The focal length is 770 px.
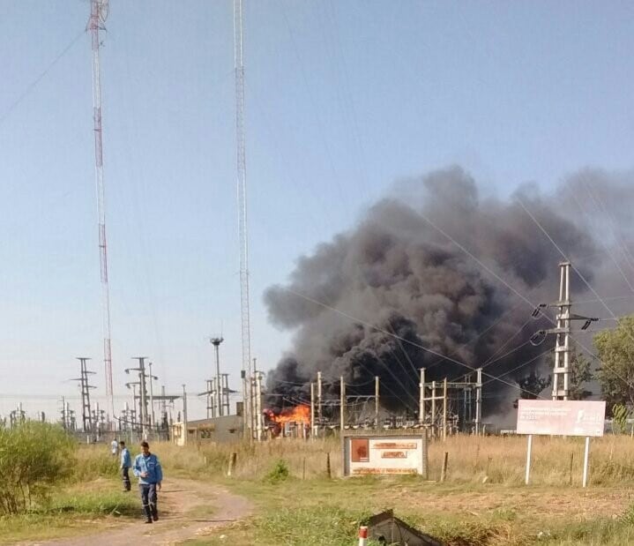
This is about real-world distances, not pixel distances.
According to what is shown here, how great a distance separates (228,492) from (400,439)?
265 inches

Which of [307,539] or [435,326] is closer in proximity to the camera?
[307,539]

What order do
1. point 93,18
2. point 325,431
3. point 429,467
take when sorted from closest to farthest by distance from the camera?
point 429,467
point 93,18
point 325,431

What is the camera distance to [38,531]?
17.1 meters

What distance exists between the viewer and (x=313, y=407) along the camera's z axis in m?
61.5

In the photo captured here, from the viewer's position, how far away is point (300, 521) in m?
16.4

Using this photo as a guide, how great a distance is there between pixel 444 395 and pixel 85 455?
2957 centimetres

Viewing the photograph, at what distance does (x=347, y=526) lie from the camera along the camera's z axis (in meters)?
16.3

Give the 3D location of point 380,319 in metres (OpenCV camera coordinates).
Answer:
(6.47, 4.76, 78.00)

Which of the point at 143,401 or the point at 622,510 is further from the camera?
the point at 143,401

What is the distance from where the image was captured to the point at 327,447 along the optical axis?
38.9 metres

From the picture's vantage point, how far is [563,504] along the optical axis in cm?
2172

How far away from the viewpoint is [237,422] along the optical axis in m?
70.4

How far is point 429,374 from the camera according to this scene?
262 feet

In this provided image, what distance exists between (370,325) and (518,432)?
5003 cm

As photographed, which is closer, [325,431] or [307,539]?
[307,539]

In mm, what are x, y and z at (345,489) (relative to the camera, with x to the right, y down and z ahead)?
(972, 7473, 26375)

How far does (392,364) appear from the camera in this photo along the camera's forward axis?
7662 centimetres

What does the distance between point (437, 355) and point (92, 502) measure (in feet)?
203

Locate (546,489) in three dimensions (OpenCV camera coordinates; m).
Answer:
(7.55, 7.11, 25.20)

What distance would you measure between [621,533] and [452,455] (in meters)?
16.0

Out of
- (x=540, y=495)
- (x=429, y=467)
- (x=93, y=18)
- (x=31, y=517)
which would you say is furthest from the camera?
(x=93, y=18)

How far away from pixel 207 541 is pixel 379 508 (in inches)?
246
